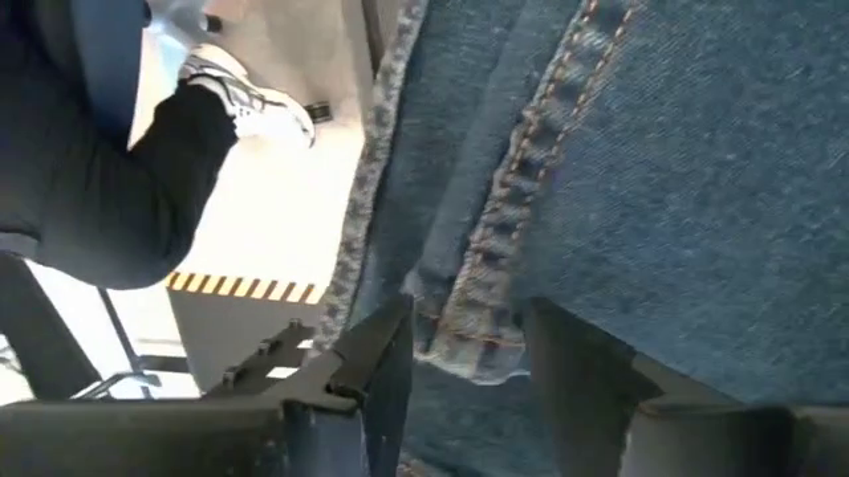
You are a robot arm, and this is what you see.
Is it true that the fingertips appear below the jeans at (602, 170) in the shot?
Yes.
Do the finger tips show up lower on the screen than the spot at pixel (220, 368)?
No.
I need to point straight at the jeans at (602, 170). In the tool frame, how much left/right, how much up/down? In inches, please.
Right 1.2 inches; up 1.4 inches.
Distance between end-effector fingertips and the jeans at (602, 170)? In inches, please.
1.9 inches.
